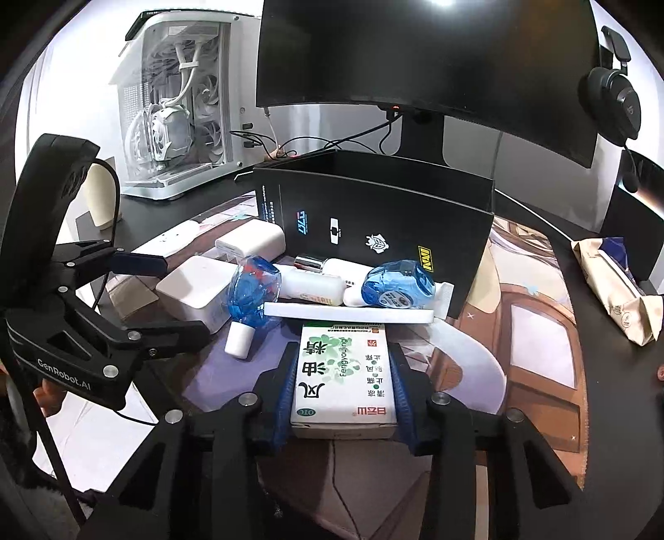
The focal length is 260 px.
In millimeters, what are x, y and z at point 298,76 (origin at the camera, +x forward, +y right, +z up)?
(334, -82, 382)

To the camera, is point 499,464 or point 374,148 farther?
point 374,148

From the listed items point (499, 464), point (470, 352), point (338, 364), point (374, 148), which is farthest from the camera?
point (374, 148)

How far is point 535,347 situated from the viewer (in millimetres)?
131

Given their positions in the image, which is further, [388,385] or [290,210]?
[290,210]

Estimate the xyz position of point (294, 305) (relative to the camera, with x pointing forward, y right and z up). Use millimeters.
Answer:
(118, -23, -8)

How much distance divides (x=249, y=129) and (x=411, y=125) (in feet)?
1.122

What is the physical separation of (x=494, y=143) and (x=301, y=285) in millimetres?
503

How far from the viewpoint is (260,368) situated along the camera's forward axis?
12.3 cm

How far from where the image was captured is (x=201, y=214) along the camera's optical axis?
299 mm

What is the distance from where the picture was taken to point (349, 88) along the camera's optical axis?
31.4 cm

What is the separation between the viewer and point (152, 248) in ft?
0.751

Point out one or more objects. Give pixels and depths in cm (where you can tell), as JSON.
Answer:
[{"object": "black desk", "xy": [614, 374]}, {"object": "white-and-green cardboard medicine box", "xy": [343, 380], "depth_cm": 9.8}, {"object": "black container", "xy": [374, 216], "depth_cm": 14.7}, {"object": "white computer case", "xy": [174, 112], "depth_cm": 33.1}, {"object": "white slab", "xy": [349, 312], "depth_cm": 11.6}, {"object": "dark curved monitor", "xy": [415, 54]}]

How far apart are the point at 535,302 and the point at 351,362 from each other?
16.8 cm

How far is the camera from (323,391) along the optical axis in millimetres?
94

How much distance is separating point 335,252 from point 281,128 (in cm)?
68.5

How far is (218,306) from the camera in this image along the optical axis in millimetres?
137

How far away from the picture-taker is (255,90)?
40.4 cm
